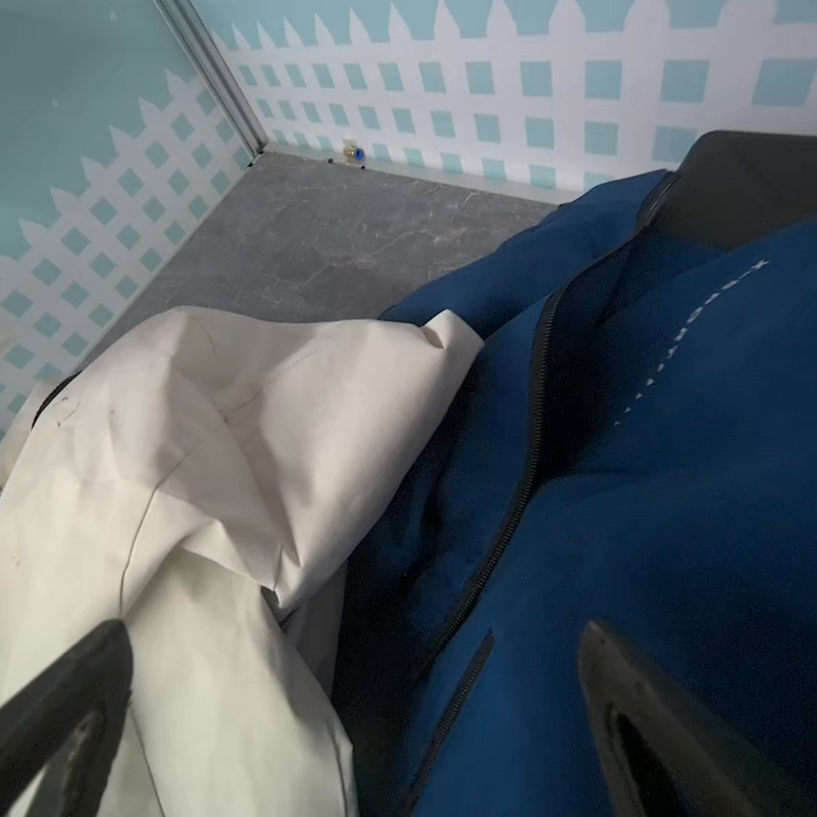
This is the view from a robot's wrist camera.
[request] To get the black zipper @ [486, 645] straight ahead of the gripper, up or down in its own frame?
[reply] down
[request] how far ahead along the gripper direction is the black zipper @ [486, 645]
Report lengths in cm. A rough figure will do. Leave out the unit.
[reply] 5
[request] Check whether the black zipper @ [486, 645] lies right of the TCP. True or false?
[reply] true
